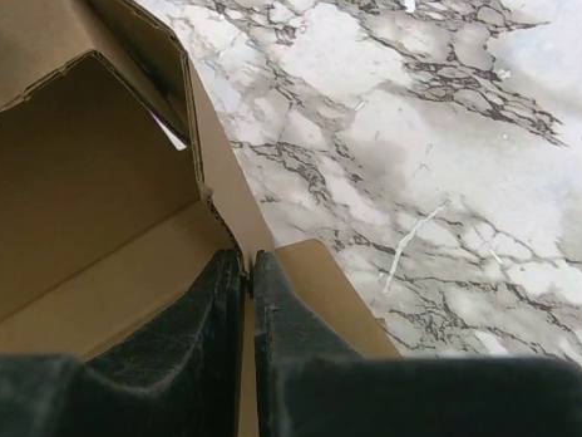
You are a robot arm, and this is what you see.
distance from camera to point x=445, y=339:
19 centimetres.
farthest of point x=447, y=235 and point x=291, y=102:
Point x=291, y=102.
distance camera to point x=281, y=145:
23 centimetres.
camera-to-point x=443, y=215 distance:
21 centimetres.
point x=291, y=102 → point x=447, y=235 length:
9 centimetres.
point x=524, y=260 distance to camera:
20 centimetres.
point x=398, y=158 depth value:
22 centimetres.
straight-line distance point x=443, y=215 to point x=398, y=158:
3 centimetres.
